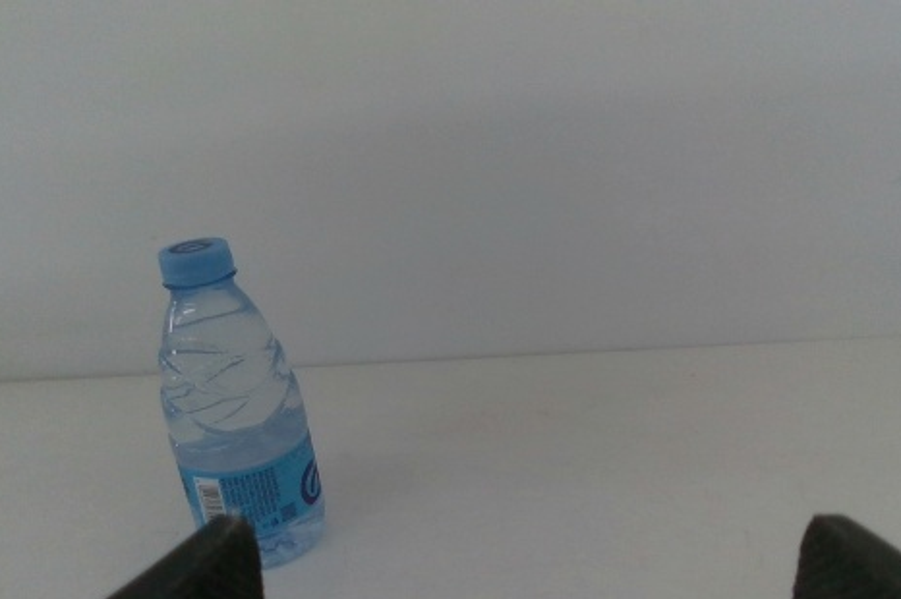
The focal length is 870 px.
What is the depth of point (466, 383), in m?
0.615
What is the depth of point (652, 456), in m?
0.502
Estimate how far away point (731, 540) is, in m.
0.428
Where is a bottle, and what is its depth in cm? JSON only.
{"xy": [231, 395], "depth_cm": 40.4}
